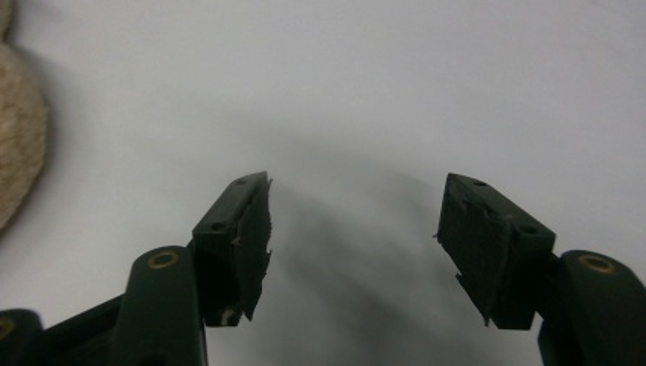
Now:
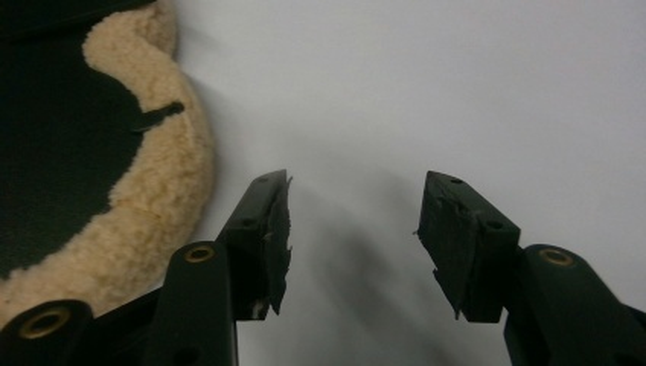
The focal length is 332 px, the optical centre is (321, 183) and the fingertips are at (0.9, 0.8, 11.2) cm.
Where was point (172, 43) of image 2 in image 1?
[6, 15]
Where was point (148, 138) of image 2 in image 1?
out of view
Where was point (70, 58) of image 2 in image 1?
out of view
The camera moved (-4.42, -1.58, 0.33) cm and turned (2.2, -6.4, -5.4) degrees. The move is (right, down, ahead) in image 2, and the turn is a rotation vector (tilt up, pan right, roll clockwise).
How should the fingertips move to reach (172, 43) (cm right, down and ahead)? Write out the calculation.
Same point in image 1: (6, 15)
Lens distortion: small
Without the rotation = (6, 15) rotated by (-2.2, 6.4, 5.4) degrees = (89, 20)
Disparity in x = 89 - 172 = -83 px
Pixels from centre = 89 - 321 = -232 px
Depth = (focal length * move right - pixels from centre * move ahead) / disparity = (332 * (-4.42) - (-232) * 0.33) / (-83) = (-1467.44 - (-76.56)) / (-83) = -1390.88 / (-83) = 16.8 cm
Right of the camera = (x - centre x) * depth / focal length = (172 - 321) * 16.8 / 332 = -7.5 cm
Down from the camera = (y - centre y) * depth / focal length = (43 - 183) * 16.8 / 332 = -7.1 cm
Offset = (right, down, depth) - fingertips = (-7.5, -7.1, 16.8) - (0.9, 0.8, 11.2) = (-8.4, -7.9, 5.6) cm
If I closed now, would that point be between the fingertips? no
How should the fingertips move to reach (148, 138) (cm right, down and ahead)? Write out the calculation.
Same point in image 1: out of view, so can't triangulate
Depth: about 12.1 cm
Right of the camera = (x - centre x) * depth / focal length = (148 - 321) * 12.1 / 332 = -6.3 cm
Down from the camera = (y - centre y) * depth / focal length = (138 - 183) * 12.1 / 332 = -1.6 cm
Offset = (right, down, depth) - fingertips = (-6.3, -1.6, 12.1) - (0.9, 0.8, 11.2) = (-7.2, -2.4, 0.9) cm
If I closed now, would that point be between the fingertips? no
